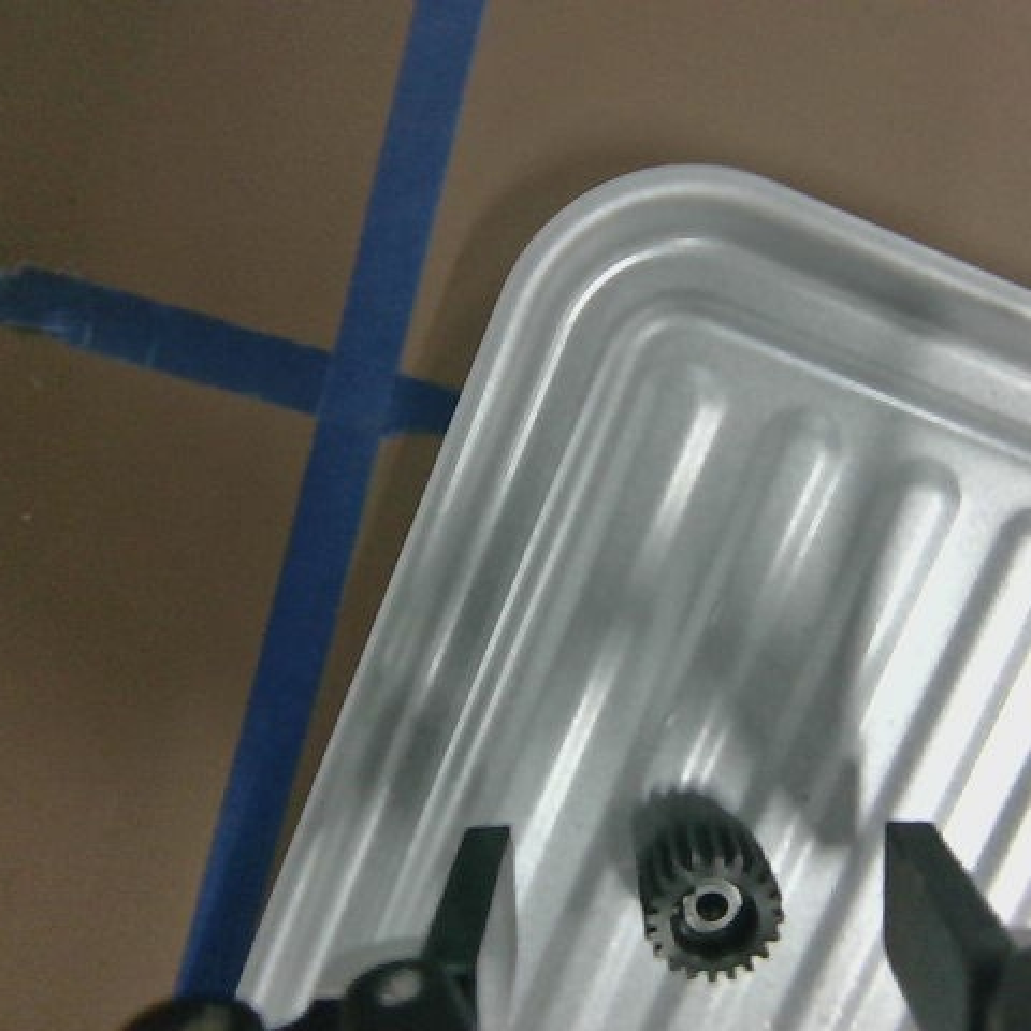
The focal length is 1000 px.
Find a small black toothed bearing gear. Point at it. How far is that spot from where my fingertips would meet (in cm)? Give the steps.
Where the fingertips would meet: at (696, 875), depth ≈ 16.0 cm
Small black toothed bearing gear: at (707, 886), depth ≈ 15.2 cm
Forward = object depth - fingertip depth = 15.2 - 16.0 = -0.8 cm
Right of the fingertips ≈ 0.1 cm
Down from the fingertips ≈ -0.1 cm
Distance = √(forward² + right² + down²) = √((-0.8)² + 0.1² + (-0.1)²) = 0.8 cm
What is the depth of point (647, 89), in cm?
14.8
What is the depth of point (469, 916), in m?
0.126
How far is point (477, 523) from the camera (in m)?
0.150
